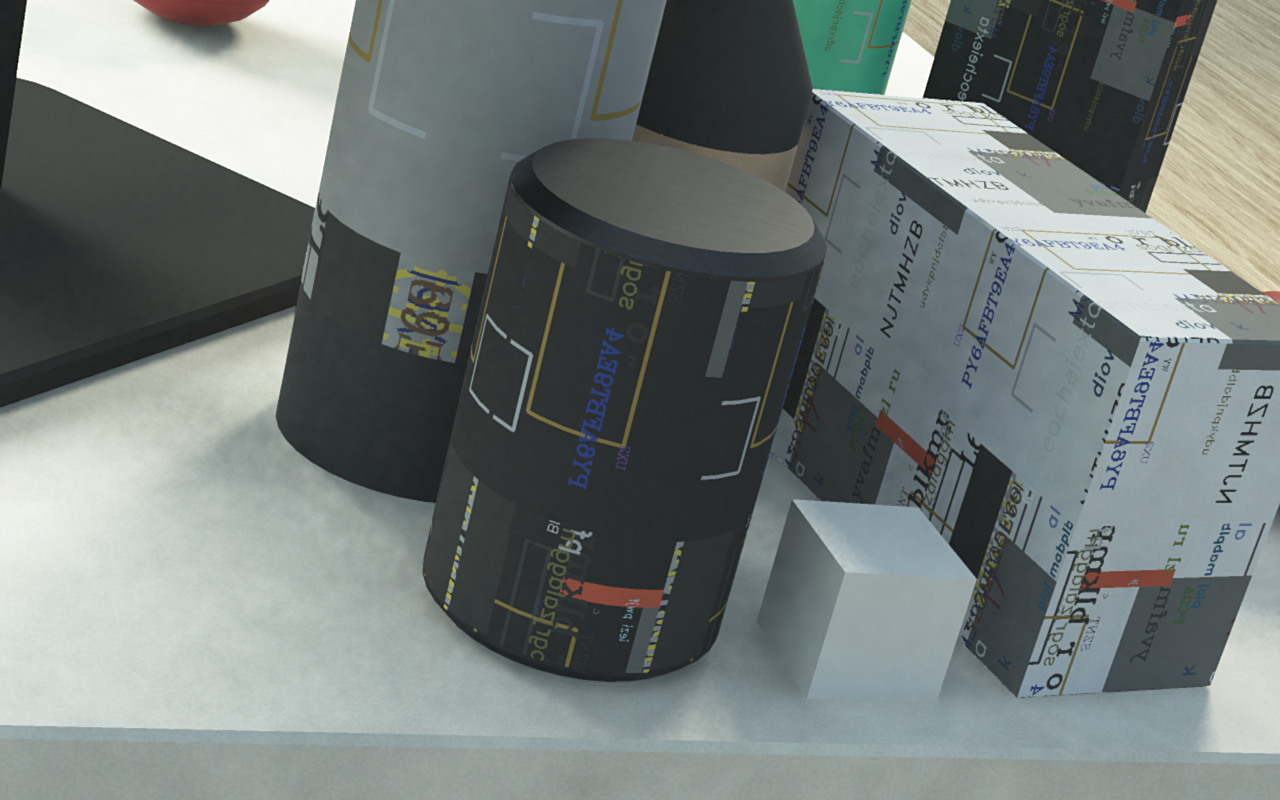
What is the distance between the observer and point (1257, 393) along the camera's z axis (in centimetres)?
60.6

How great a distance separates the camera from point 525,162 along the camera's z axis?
0.565 meters

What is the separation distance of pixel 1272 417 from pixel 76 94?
441mm

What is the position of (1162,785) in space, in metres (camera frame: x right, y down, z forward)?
(0.129, 0.095, 0.616)

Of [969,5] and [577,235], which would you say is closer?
[577,235]

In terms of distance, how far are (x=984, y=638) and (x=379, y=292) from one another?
176 millimetres

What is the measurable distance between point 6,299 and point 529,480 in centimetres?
18.9

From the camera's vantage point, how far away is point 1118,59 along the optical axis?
0.922m

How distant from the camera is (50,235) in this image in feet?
2.350

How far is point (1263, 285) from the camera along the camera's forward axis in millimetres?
3628

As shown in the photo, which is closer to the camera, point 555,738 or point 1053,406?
point 555,738

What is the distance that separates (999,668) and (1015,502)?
0.042m

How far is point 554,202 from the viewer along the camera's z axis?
544 millimetres

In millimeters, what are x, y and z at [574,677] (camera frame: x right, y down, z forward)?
(-15, 64, 578)

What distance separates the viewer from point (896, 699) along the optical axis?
604 millimetres

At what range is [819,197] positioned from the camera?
0.700 metres

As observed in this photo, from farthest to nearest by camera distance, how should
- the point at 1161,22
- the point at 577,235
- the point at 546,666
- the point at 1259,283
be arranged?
the point at 1259,283
the point at 1161,22
the point at 546,666
the point at 577,235

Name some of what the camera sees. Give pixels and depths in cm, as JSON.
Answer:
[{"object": "can", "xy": [619, 406], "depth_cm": 54.6}, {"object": "box", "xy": [1034, 391], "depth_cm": 61.5}]
